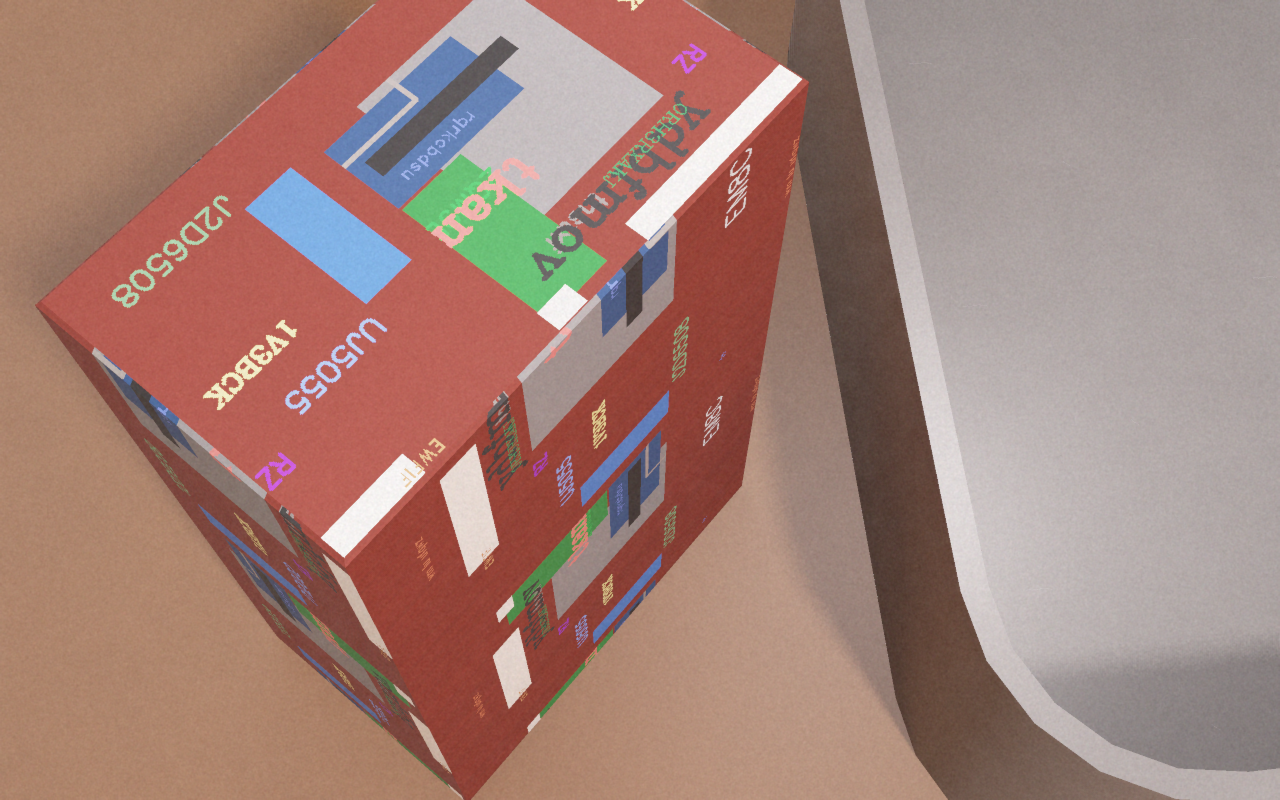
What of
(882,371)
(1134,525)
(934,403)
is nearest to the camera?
(934,403)

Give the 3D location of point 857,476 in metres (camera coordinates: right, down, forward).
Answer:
(0.052, 0.018, 0.375)

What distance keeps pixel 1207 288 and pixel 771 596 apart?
0.452 ft

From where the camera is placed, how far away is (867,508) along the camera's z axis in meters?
0.366

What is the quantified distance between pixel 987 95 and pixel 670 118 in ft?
0.711

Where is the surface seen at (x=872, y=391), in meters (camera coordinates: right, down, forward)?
(0.051, -0.002, 0.347)

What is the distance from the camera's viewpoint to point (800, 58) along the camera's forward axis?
39.6 cm

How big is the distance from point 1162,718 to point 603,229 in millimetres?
202

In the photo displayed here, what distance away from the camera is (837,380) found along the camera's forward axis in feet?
1.274

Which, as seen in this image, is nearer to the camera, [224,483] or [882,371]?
[224,483]

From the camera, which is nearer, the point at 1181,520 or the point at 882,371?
the point at 882,371

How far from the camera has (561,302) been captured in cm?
21.4

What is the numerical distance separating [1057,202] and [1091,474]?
7.6cm

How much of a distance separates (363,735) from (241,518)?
0.424 feet

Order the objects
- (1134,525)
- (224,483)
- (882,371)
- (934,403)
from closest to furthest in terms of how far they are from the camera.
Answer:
1. (224,483)
2. (934,403)
3. (882,371)
4. (1134,525)

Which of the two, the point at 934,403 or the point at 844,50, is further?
the point at 844,50

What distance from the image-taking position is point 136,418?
0.761ft

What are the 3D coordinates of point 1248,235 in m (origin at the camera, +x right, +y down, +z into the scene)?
(0.155, -0.042, 0.403)

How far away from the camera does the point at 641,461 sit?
28.6cm

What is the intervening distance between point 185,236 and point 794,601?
190 millimetres

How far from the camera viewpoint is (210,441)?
8.09 inches

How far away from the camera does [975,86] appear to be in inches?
16.60

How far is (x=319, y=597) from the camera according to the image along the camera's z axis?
0.798 feet
